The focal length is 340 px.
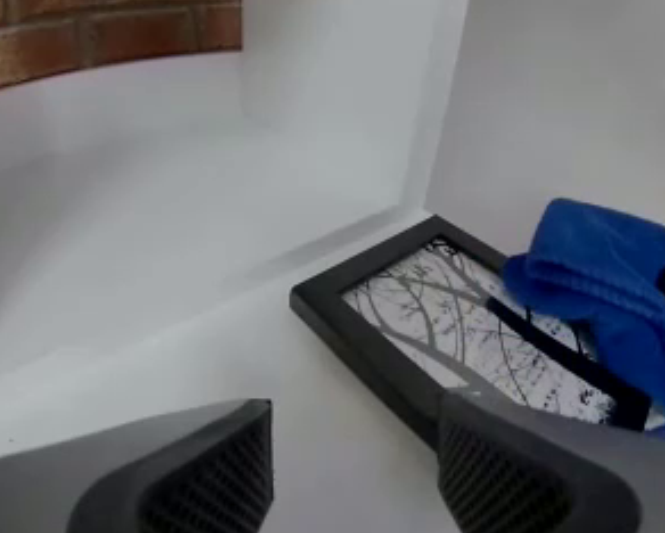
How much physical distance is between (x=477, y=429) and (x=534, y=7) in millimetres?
498

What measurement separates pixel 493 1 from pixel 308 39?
339 mm

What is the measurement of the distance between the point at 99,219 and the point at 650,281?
293 millimetres

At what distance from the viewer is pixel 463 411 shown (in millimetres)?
80

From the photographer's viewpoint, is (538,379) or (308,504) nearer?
(308,504)

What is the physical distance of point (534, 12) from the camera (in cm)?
32.7

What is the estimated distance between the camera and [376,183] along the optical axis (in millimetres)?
233

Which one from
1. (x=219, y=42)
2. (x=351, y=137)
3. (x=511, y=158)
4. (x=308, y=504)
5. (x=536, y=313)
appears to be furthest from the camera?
(x=511, y=158)

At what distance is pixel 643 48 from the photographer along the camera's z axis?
249 mm

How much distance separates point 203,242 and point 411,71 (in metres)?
0.154

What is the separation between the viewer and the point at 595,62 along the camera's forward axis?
0.298m

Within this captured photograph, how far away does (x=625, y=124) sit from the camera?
0.993ft

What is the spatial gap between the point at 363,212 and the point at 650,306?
0.163 metres

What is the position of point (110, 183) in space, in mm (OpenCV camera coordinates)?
(-161, -56, 221)

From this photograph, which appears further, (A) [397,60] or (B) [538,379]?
(A) [397,60]

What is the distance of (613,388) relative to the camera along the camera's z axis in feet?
0.407

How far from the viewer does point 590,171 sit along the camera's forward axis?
1.180 ft

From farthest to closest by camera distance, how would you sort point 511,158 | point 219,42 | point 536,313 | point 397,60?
point 511,158 > point 219,42 > point 397,60 > point 536,313

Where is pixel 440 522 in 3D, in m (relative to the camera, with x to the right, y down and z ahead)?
(0.037, 0.092, 0.107)

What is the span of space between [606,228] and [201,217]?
0.727 feet

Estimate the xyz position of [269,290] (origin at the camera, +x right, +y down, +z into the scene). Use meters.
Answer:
(-0.032, 0.013, 0.177)

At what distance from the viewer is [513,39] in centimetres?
36.6

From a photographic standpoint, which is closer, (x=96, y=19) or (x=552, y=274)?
(x=552, y=274)
